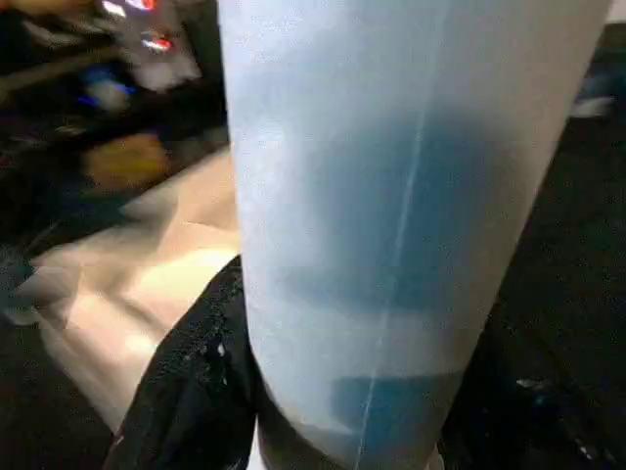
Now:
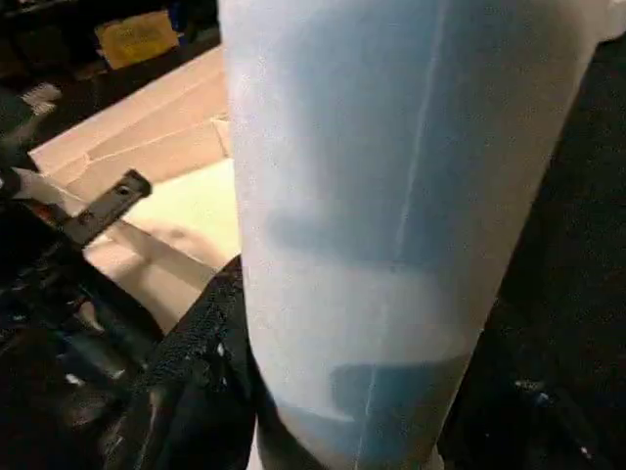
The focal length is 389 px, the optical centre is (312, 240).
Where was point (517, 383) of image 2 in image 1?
on the gripper
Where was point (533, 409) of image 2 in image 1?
on the gripper
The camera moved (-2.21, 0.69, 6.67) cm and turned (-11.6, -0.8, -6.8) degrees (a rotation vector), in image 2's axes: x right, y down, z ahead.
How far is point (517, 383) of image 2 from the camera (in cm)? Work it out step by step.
Match in image 1: it moves with the camera, so can't triangulate
Depth ~ 6.3 cm
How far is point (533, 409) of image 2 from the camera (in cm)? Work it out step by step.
Match in image 1: it moves with the camera, so can't triangulate
Depth ~ 6.0 cm
